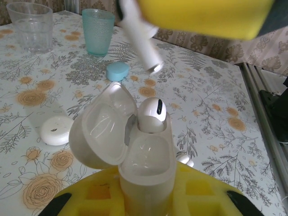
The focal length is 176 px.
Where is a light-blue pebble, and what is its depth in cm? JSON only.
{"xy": [118, 71], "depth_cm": 38.1}
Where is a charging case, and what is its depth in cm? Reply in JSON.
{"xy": [146, 157], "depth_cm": 6.6}
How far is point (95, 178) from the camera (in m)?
0.071
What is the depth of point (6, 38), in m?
0.435
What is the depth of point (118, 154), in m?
0.061
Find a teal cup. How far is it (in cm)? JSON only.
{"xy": [98, 30], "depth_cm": 41.1}
